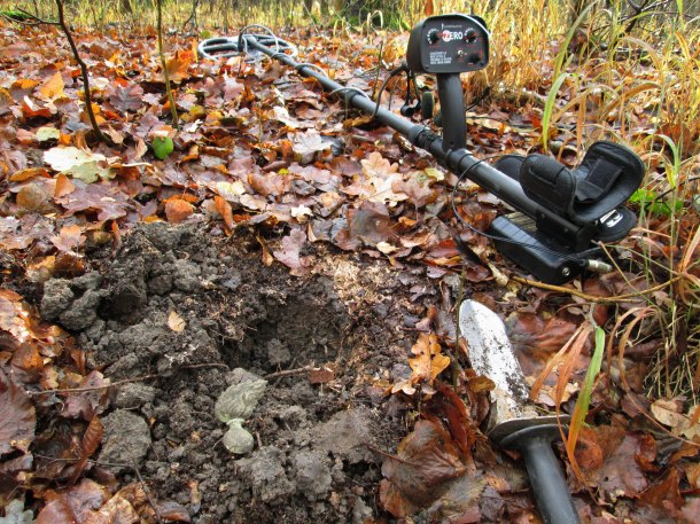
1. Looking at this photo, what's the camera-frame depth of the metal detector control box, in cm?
119.1cm
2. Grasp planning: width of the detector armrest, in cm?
12.5cm
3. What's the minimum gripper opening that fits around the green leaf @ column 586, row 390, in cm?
1.4cm
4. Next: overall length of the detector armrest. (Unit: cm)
22.7cm
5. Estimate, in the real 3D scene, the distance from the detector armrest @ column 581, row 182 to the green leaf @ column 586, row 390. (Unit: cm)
38.6cm
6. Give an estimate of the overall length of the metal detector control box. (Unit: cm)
16.0cm
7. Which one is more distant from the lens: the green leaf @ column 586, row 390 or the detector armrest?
the detector armrest
